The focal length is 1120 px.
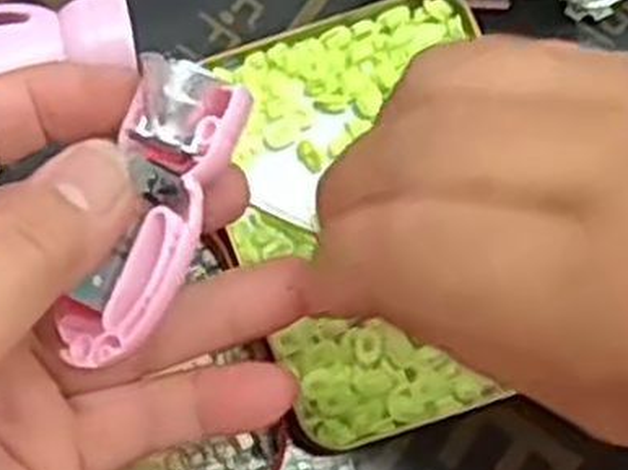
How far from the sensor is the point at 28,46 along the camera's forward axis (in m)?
0.347

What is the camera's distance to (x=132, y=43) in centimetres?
34.8

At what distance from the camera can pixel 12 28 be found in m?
0.347

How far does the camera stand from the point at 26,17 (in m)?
0.348

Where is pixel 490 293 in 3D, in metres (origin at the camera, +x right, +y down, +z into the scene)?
(0.032, 0.011, 0.212)

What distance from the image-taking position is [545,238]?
0.209 m

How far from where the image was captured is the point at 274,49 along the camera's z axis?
1.171 ft

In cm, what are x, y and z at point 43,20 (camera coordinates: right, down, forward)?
(-8.5, -6.8, 34.9)

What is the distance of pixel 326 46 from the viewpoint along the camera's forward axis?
0.362 m

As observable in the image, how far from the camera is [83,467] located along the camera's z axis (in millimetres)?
245

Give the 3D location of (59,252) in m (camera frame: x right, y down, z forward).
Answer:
(-0.049, 0.003, 0.211)

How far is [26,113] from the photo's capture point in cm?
24.9
